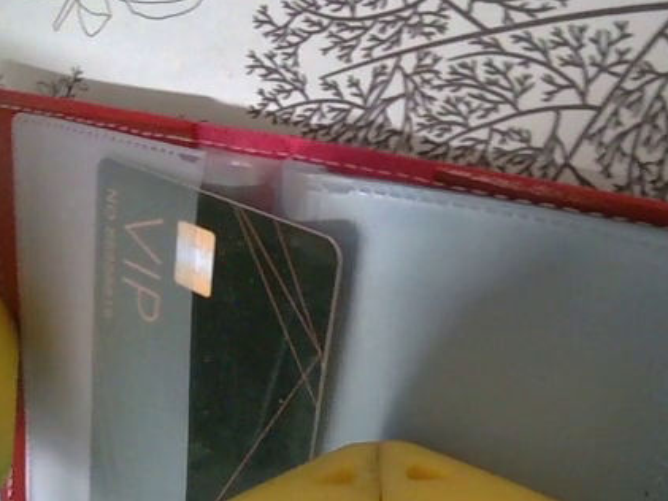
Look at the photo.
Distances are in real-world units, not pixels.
The segment joining point (240,184) and point (657,217) has a length of 6.2 cm.
From the camera's viewpoint, the closer of point (500,168) and point (219,305) is point (500,168).
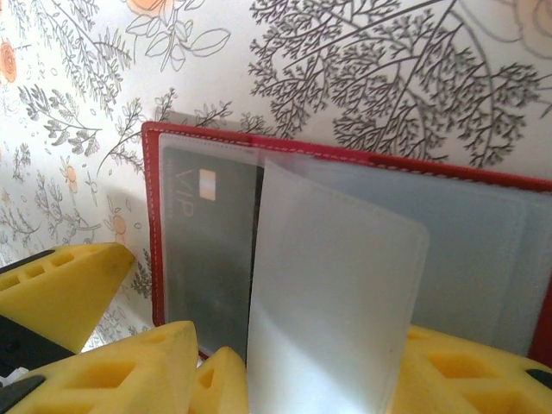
The segment joining point (164,109) and point (342,146) has a length of 8.6 cm.
From the camera's viewpoint, the closer of point (309,348) and point (164,109) is point (309,348).
